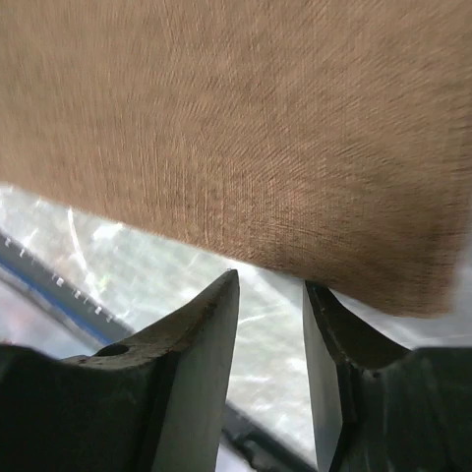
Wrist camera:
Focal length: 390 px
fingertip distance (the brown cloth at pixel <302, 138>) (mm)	63
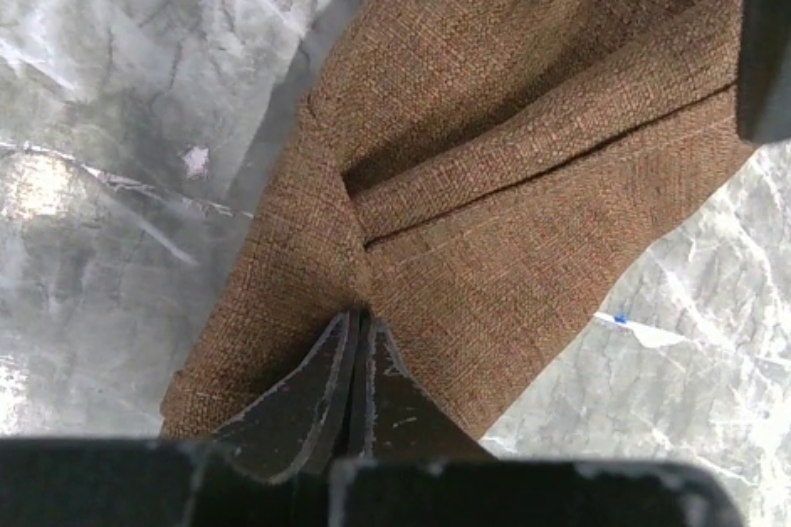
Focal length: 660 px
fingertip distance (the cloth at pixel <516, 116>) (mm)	60
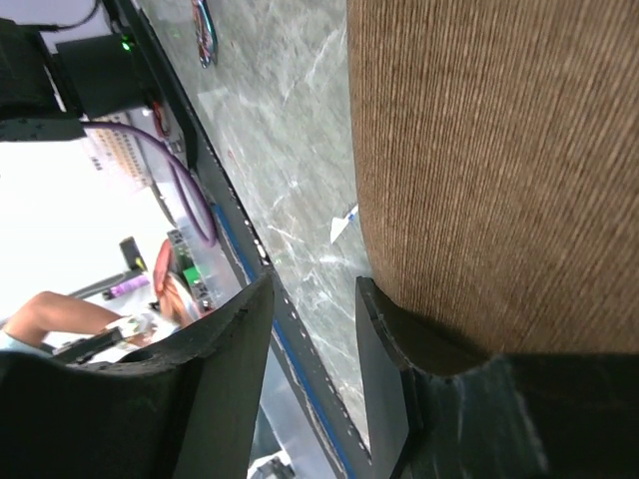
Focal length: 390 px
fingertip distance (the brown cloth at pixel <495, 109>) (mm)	99
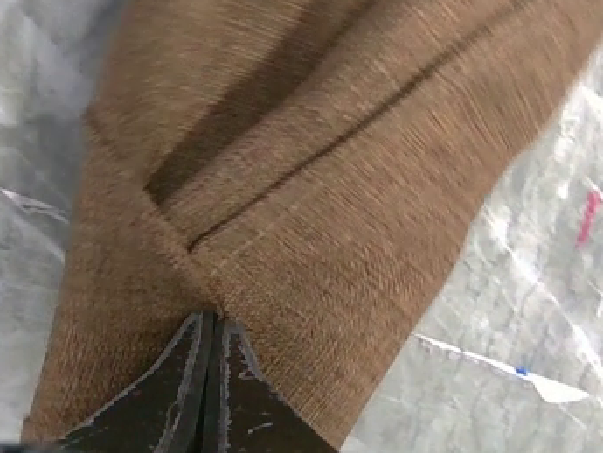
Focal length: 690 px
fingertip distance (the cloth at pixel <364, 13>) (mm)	77
